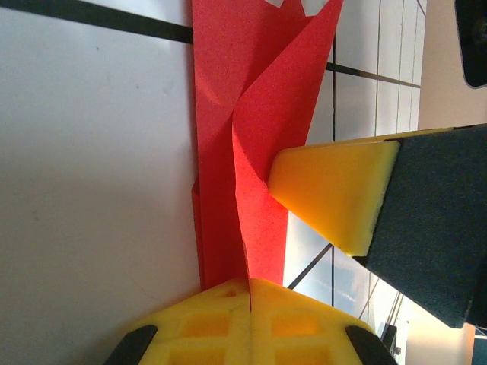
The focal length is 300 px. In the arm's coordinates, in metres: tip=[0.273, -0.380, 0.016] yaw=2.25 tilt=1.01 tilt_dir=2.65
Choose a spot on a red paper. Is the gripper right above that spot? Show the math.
Red paper: at (261, 53)
Spot straight below the gripper: (226, 287)
Gap right in the picture ≈ 0.013 m
Gap up in the picture ≈ 0.075 m
Picture right, in the arm's axes = (cos(yaw), sin(yaw)) = (cos(2.25), sin(2.25)) = (-0.628, 0.778)
Picture up, in the arm's axes = (-sin(yaw), cos(yaw)) = (-0.778, -0.628)
Move = gap right × picture right + gap up × picture up = 0.013 × (-0.628, 0.778) + 0.075 × (-0.778, -0.628) = (-0.067, -0.037) m
Goal = tip + move = (0.273, -0.380) + (-0.067, -0.037) = (0.206, -0.417) m
Length of the move = √((-0.067)² + (-0.037)²) = 0.077 m
Lined up (within 0.02 m)? 0.077 ≥ 0.02, so no
